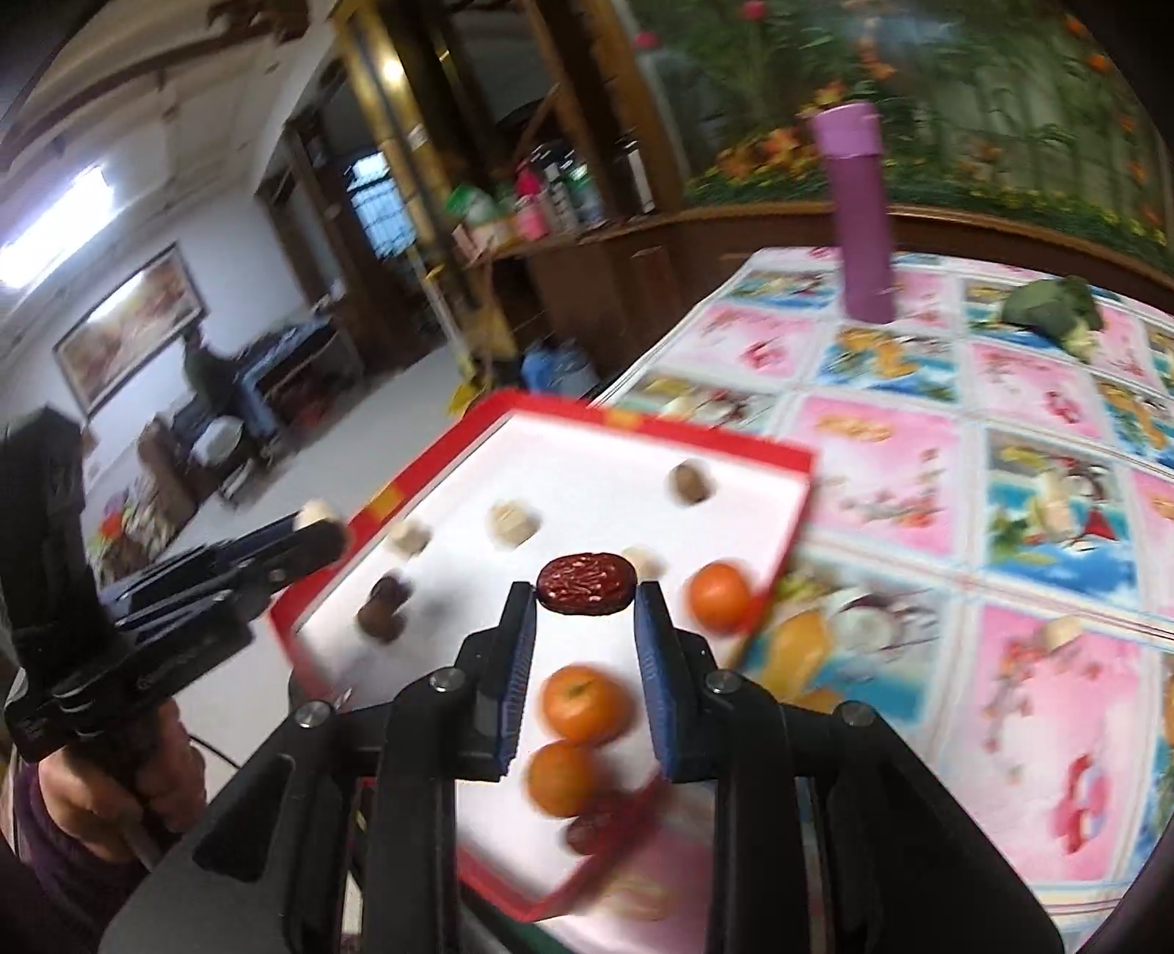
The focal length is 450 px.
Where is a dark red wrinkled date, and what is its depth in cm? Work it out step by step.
Position in the image: (580, 584)
Opposite edges: (536, 584), (635, 584)
Span in the image = 635 - 536 = 99 px
Actual span ~ 2.7 cm
Distance from the camera = focal length * actual span / span in the image = 450 * 2.7 / 99 = 12.3 cm
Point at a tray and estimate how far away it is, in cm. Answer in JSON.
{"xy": [588, 468], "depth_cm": 30.6}
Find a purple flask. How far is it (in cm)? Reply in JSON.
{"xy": [850, 144], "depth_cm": 25.6}
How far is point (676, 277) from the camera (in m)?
1.421
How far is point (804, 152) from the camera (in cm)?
90.3
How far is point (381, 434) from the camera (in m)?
2.573
